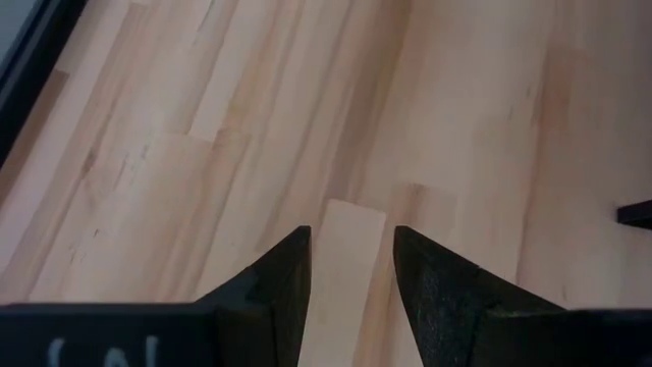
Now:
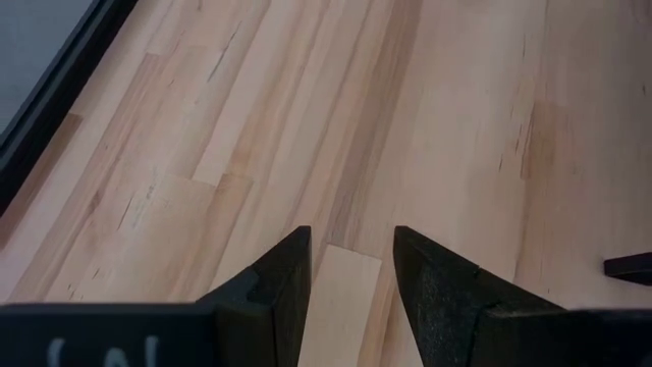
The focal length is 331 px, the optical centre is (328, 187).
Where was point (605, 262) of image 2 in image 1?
[618, 210]
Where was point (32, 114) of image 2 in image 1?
[13, 71]
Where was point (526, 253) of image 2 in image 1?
[536, 203]
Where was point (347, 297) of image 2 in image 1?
[352, 251]
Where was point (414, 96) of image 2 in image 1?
[419, 41]
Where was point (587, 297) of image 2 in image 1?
[598, 246]
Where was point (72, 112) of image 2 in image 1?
[57, 68]
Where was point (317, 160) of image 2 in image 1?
[317, 112]
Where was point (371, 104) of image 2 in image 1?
[373, 51]
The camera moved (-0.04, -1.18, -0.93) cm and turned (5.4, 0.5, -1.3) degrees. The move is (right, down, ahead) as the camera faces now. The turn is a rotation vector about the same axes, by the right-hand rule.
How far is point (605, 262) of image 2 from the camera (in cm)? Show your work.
In image 1: (618, 210)
Lens distortion: small
Corrected for the turn = (618, 210) rotated by (-5.4, -0.5, 1.3) degrees = (615, 248)
Shift in y = 248 - 262 = -14 px
Pixels from centre = 248 - 187 = 61 px
Depth = (focal length * move down - pixels from centre * move ahead) / shift = (331 * (-1.18) - 61 * (-0.93)) / (-14) = (-390.58 - (-56.73)) / (-14) = -333.85 / (-14) = 23.8 cm
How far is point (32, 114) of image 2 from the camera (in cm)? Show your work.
In image 1: (13, 71)
Lens distortion: small
Corrected for the turn = (13, 71) rotated by (-5.4, -0.5, 1.3) degrees = (19, 97)
Shift in y = 97 - 114 = -17 px
Pixels from centre = 97 - 187 = -90 px
Depth = (focal length * move down - pixels from centre * move ahead) / shift = (331 * (-1.18) - (-90) * (-0.93)) / (-17) = (-390.58 - 83.7) / (-17) = -474.28 / (-17) = 27.9 cm
